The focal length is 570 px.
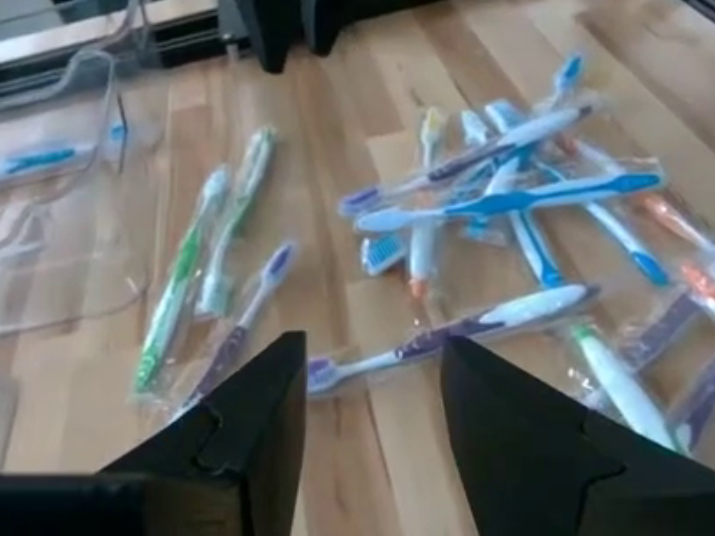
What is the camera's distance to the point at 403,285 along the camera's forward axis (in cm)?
35.4

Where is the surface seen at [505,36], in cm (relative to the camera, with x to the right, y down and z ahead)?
(13.7, -21.6, 53.6)

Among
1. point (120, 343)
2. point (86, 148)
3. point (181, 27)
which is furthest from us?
point (181, 27)

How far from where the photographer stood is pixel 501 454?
79 millimetres

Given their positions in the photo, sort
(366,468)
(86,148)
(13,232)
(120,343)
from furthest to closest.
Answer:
(86,148)
(13,232)
(120,343)
(366,468)

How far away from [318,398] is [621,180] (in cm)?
22.8

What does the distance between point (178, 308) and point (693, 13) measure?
0.51m

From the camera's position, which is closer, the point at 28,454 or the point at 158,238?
the point at 28,454

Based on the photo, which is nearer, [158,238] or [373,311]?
[373,311]

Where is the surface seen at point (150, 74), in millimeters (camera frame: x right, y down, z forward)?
(-218, -203, 586)

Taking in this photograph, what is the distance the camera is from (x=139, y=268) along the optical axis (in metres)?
0.40

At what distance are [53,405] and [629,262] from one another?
35.1cm

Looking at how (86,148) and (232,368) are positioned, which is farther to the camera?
(86,148)

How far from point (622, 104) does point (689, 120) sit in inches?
1.85

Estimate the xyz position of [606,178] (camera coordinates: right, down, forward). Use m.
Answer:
(0.155, -0.056, 0.361)

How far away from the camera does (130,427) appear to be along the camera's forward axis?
0.31 metres

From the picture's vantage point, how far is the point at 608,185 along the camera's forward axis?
0.36m

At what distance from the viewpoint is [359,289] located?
357mm

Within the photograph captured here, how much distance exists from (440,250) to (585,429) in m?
0.30

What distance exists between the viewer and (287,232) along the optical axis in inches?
15.75

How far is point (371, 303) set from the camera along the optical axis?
1.141 feet

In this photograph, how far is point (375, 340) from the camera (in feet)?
1.08

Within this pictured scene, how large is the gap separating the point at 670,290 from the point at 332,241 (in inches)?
7.95
